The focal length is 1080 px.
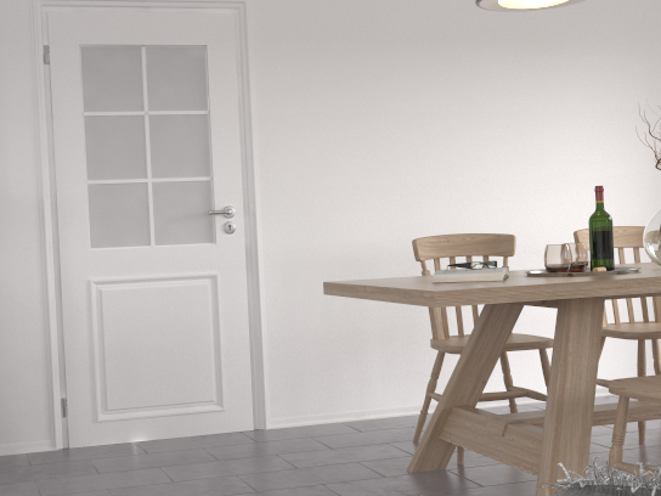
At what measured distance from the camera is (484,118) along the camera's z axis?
5.58 m

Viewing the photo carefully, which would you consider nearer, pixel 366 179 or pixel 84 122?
pixel 84 122

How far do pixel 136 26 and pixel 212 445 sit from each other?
197 centimetres

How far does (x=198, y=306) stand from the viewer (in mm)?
5087

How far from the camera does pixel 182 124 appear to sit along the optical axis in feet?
16.7

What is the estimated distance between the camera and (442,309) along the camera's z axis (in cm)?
470

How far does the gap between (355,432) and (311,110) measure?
1.56m

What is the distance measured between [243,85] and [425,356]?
163 cm

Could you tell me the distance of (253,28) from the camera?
5177 millimetres

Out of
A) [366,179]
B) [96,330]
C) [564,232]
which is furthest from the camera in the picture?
[564,232]

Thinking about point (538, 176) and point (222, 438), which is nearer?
point (222, 438)

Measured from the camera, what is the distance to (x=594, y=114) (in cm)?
579

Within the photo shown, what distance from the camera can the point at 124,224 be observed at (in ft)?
16.4

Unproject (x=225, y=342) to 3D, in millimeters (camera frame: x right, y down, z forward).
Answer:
(-504, 451, 5136)

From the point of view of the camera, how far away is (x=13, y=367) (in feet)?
15.8

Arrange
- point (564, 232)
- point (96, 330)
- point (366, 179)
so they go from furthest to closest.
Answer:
point (564, 232)
point (366, 179)
point (96, 330)

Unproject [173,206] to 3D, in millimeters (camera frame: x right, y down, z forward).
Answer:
(-746, -199, 5071)

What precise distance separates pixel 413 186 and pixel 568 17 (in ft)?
4.13

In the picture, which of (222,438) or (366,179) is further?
(366,179)

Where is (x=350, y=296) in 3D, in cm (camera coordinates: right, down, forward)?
(7, 17, 380)

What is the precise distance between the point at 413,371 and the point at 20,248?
2.03 meters

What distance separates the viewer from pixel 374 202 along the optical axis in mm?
5382

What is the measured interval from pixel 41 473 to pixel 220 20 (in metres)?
2.25
